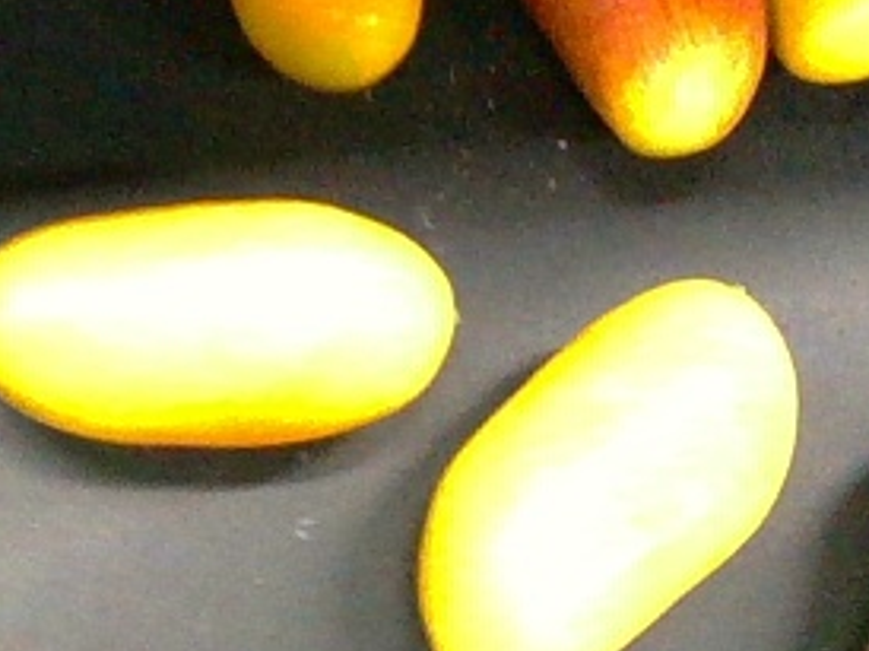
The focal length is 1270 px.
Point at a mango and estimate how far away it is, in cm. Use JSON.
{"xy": [626, 471], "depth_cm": 28.9}
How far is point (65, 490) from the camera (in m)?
0.32
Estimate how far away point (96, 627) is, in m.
0.31
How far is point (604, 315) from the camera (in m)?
0.32
